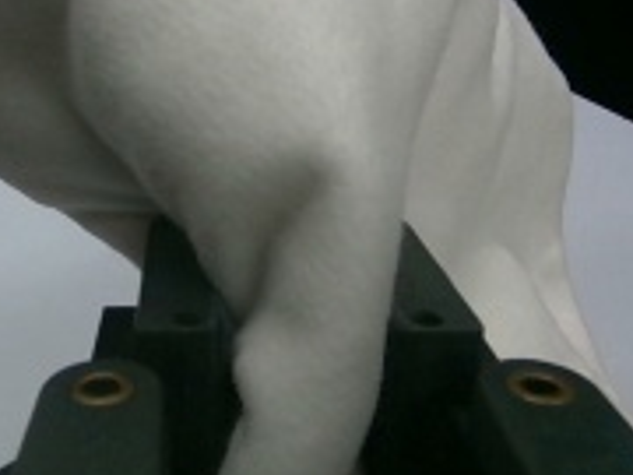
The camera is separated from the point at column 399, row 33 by 86 mm.
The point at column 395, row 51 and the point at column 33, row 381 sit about 252 mm from each other.
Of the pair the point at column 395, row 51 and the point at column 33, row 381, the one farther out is the point at column 33, row 381.
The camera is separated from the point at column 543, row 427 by 70 mm.
